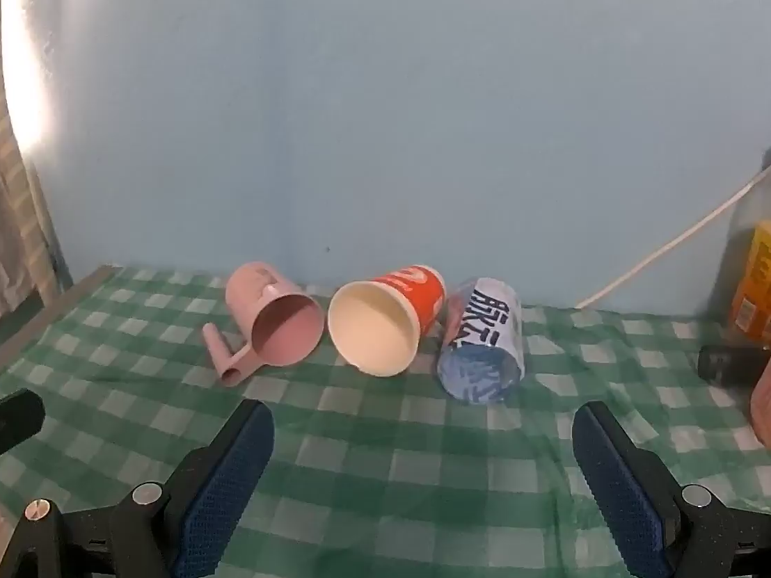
Q1. What depth direction, closer to the camera or farther from it, takes the orange paper cup to the green-and-white checked cloth located at x=420, y=550?
[A] closer
[B] farther
A1. A

Q2. Is the orange paper cup wider than a width of 70 millimeters?
[A] Yes
[B] No
A2. A

Q3. quick one: in the image, would the orange paper cup go down or up to get to the green-and-white checked cloth located at x=420, y=550?
[A] up
[B] down
A3. B

